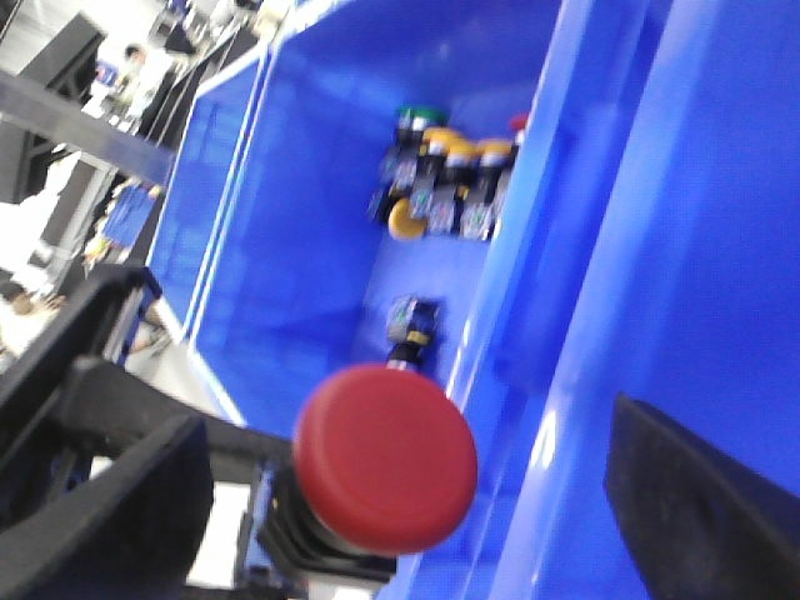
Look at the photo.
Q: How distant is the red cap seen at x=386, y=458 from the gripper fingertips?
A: About 1cm.
